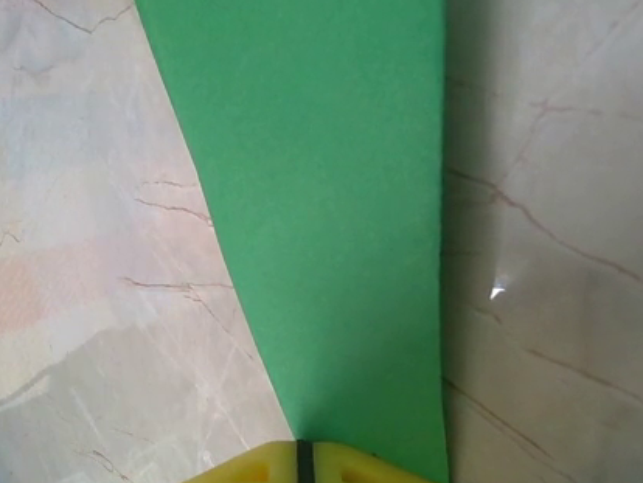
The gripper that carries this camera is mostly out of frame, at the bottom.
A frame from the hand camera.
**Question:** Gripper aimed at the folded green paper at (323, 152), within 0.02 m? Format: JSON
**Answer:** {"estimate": false}

